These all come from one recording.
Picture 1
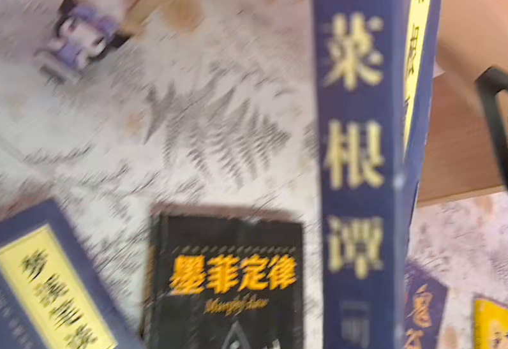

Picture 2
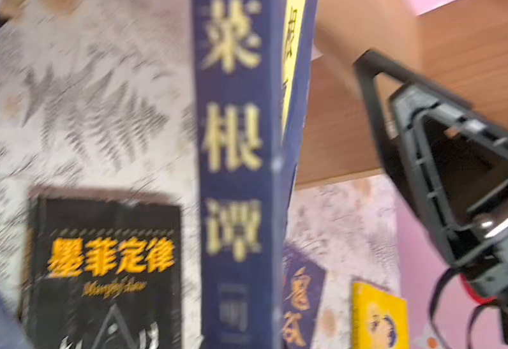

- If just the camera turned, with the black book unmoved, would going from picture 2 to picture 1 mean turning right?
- no
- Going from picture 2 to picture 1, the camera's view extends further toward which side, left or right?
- left
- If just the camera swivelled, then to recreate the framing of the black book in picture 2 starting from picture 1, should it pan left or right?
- right
